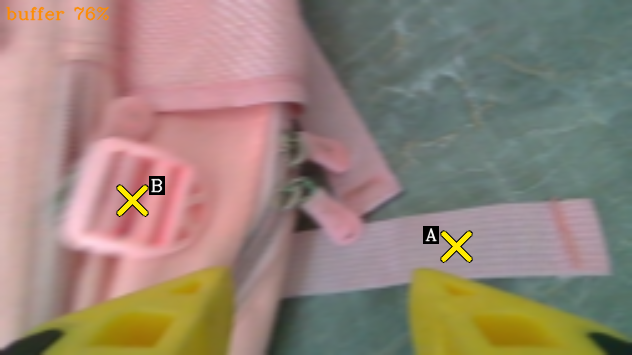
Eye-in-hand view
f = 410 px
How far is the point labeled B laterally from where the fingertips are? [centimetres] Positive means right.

-5.9

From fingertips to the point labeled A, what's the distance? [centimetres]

7.9

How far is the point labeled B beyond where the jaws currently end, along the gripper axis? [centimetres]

3.6

